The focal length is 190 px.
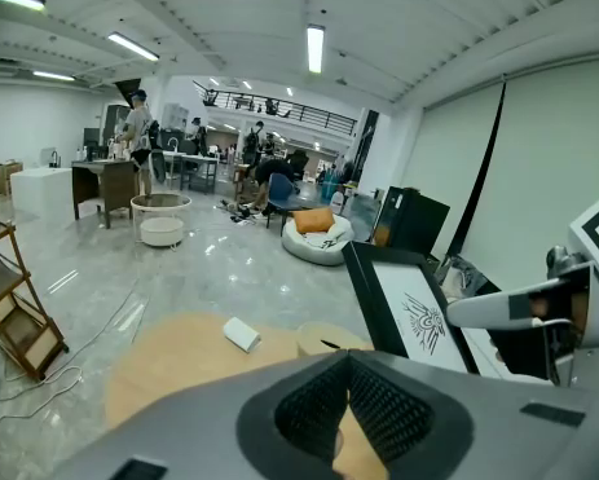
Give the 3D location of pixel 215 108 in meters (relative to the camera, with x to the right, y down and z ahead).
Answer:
(-2.919, -4.325, 5.830)

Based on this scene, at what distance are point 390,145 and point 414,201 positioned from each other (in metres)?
2.90

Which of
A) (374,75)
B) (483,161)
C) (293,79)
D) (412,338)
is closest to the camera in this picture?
(412,338)

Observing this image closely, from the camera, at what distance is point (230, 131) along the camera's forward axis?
5778 mm

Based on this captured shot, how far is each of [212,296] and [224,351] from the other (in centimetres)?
97.0

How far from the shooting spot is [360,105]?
11.846 feet

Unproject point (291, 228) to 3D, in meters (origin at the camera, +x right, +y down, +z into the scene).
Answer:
(-0.100, -0.148, 2.499)

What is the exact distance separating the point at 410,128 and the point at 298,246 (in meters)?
2.72

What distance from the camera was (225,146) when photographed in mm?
5925

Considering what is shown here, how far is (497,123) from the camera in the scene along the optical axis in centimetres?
109.6

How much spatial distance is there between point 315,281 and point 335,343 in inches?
52.50

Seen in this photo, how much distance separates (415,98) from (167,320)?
4026 mm

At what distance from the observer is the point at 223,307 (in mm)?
1339

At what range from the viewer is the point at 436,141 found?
213.3 cm

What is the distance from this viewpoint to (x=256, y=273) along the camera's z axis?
1812 millimetres

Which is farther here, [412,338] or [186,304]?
[186,304]

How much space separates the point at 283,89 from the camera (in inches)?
215.51

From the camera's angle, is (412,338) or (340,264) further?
(340,264)

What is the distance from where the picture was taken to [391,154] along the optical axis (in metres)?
3.24

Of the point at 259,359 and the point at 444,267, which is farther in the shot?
the point at 444,267

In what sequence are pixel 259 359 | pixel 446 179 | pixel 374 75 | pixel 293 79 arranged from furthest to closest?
pixel 293 79
pixel 374 75
pixel 446 179
pixel 259 359

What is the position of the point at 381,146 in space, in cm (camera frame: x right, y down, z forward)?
(175.1, -214.3, 392.9)

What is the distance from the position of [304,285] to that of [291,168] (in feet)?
6.69
